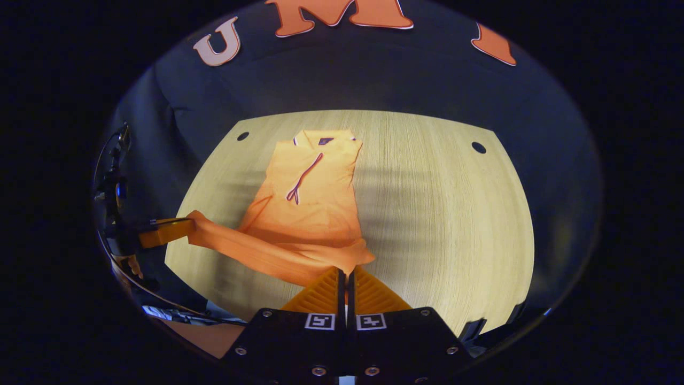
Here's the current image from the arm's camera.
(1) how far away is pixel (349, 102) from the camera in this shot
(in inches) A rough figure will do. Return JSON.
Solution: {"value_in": 20}
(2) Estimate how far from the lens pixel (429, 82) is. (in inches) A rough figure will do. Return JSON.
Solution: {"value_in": 14}
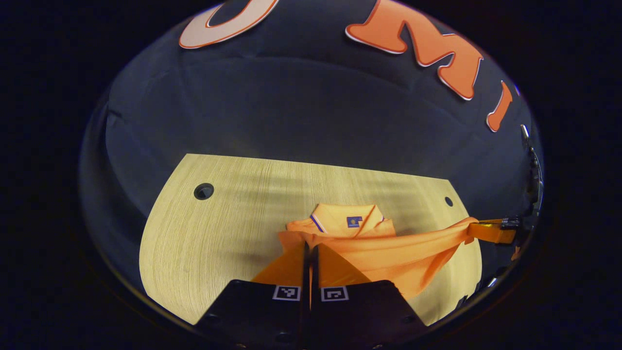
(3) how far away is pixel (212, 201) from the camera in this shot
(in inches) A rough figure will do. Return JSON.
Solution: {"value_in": 12}
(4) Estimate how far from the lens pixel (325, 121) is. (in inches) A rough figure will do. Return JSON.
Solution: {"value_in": 13}
